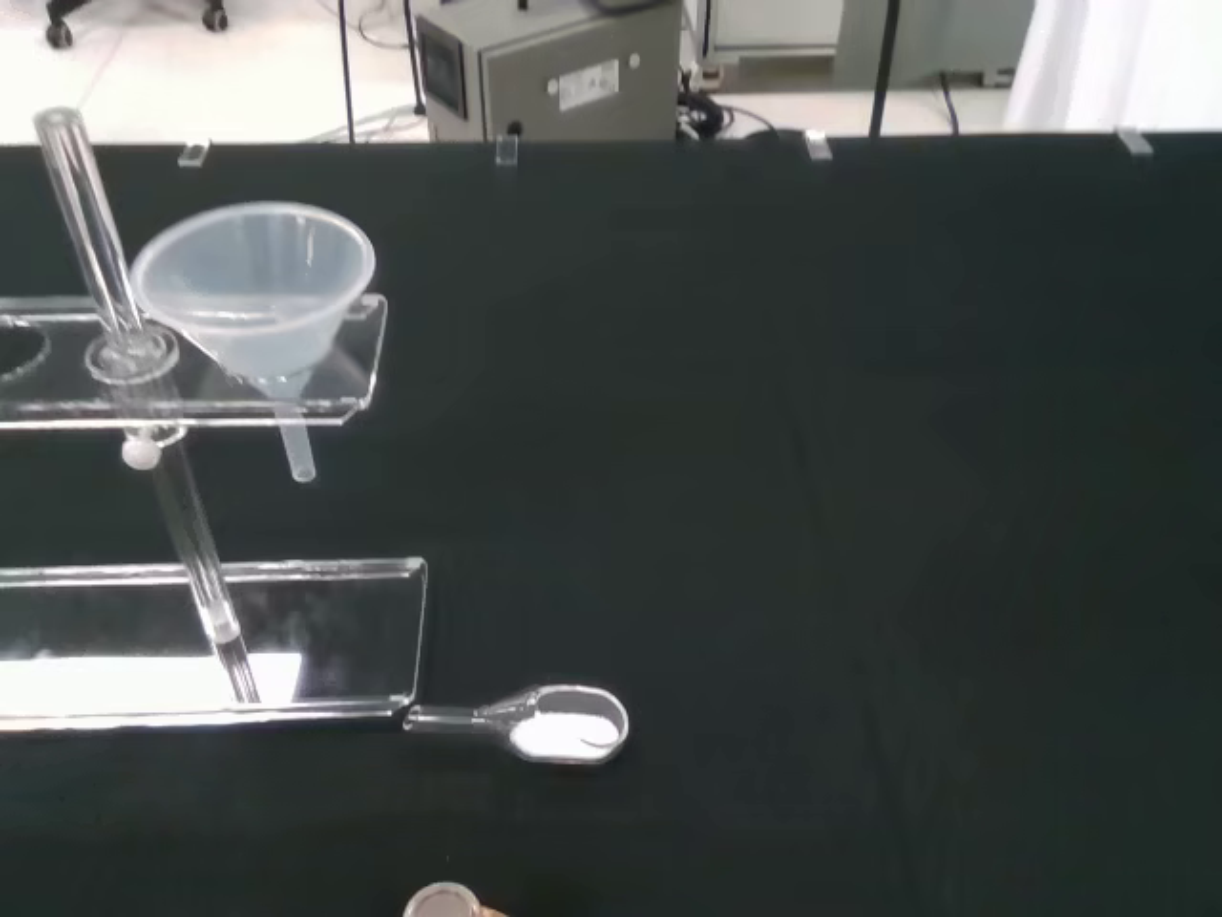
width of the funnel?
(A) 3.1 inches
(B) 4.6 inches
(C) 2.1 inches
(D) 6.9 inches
(A)
